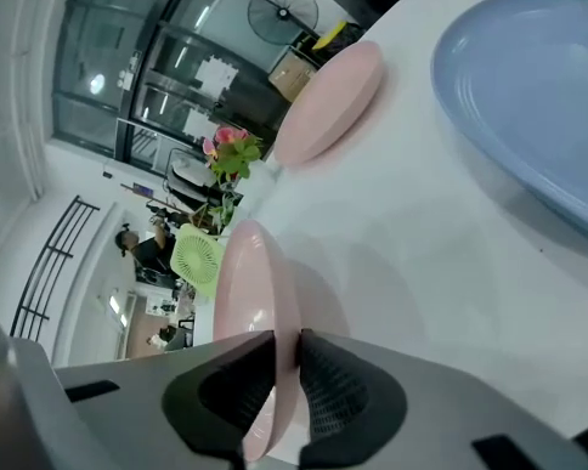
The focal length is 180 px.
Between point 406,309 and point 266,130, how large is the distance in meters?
3.65

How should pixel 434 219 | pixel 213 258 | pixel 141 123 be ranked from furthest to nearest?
pixel 141 123 > pixel 213 258 > pixel 434 219

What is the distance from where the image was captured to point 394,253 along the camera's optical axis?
0.16 meters

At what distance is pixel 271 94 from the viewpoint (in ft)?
8.69

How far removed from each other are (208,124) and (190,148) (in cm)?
58.4

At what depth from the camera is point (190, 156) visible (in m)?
3.03

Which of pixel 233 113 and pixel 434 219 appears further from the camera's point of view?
pixel 233 113

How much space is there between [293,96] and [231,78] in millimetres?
1289

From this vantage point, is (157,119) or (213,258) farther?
(157,119)

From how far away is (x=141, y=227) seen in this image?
402.6 cm

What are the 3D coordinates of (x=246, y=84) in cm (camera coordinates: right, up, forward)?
(-75.7, 243.9, 246.2)

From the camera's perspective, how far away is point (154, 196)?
11.221 ft

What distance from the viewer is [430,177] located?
0.512ft

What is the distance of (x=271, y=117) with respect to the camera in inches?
116.64

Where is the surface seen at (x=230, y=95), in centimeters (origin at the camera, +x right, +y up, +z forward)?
(-103.7, 232.2, 255.3)

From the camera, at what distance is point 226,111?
274.0 centimetres

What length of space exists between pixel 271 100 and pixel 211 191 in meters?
1.98

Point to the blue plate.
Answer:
(550,109)
